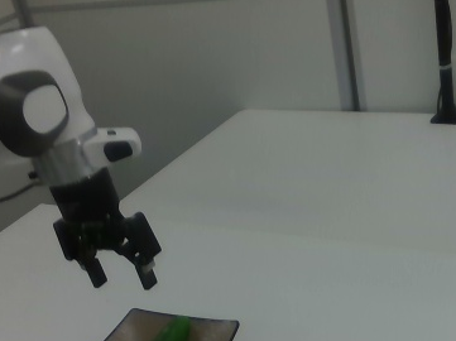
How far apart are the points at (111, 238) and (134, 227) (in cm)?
4.5
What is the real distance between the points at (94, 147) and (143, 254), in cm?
14.4
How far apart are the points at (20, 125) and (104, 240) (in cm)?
21.2
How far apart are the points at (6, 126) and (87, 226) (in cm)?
21.7
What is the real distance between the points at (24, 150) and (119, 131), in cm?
15.8
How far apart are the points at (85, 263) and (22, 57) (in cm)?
29.5
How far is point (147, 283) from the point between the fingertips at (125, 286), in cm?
5.1
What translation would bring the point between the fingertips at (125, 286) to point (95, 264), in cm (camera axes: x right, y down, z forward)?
-4.3, -2.9, 1.1
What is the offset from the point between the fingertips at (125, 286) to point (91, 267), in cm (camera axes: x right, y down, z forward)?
-4.7, -2.6, 0.5
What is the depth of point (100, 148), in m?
0.915
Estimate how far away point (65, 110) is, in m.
0.855
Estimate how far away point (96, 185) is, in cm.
93.5
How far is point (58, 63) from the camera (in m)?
0.873
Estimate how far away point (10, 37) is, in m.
0.837
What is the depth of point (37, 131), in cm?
81.1
